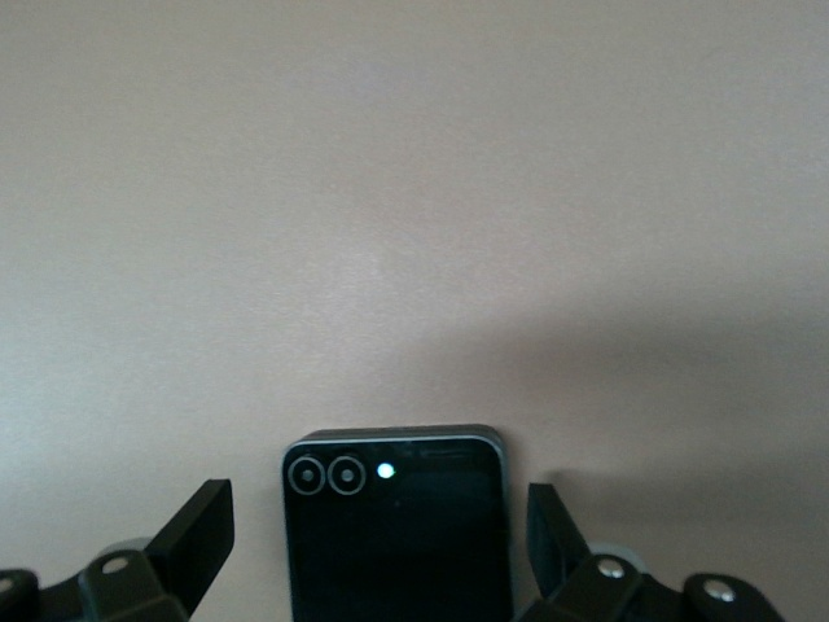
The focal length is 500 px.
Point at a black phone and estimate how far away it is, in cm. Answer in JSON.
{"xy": [398, 525], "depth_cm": 15.6}
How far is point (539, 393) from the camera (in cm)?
16.1
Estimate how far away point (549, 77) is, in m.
0.161
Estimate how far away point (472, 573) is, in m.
0.152
